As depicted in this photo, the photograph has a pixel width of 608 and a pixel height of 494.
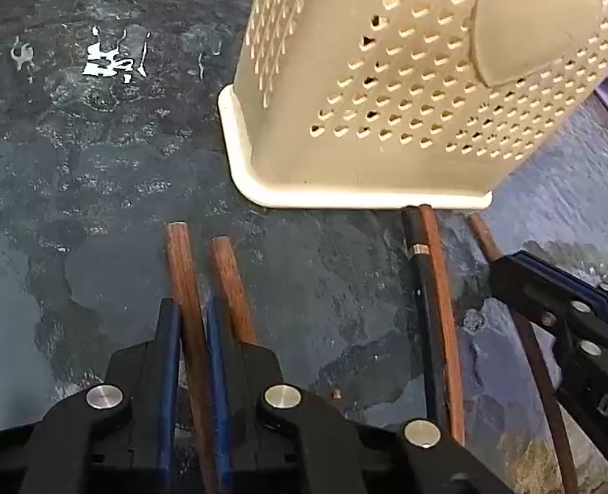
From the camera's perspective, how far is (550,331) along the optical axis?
153 millimetres

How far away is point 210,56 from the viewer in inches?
7.83

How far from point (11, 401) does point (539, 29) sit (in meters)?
0.185

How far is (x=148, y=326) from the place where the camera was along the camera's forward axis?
0.127m

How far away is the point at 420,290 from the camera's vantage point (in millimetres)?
169

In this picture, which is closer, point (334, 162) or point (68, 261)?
point (68, 261)

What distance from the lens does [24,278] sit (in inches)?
4.61

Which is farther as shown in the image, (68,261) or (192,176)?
(192,176)

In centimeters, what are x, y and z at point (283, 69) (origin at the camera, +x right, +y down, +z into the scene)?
(-0.5, -5.0, 12.2)

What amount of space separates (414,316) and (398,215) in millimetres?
45

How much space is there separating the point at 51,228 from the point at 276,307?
0.256ft

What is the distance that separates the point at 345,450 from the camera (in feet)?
0.235

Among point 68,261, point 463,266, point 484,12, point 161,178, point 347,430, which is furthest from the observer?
point 463,266

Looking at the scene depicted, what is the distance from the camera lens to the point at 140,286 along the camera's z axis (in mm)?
132

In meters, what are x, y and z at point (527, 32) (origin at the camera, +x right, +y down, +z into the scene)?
(0.071, -0.059, 0.112)

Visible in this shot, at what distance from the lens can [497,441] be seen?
15.4 centimetres

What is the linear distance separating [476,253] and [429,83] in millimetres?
97

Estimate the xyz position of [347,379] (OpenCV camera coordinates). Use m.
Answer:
(0.016, 0.043, 0.144)

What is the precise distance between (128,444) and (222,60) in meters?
0.181

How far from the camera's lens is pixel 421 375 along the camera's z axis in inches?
6.13

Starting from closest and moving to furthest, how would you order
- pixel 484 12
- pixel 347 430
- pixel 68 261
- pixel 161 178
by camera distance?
pixel 347 430
pixel 484 12
pixel 68 261
pixel 161 178

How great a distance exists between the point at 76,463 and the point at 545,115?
185 mm

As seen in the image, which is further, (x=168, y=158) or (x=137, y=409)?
(x=168, y=158)
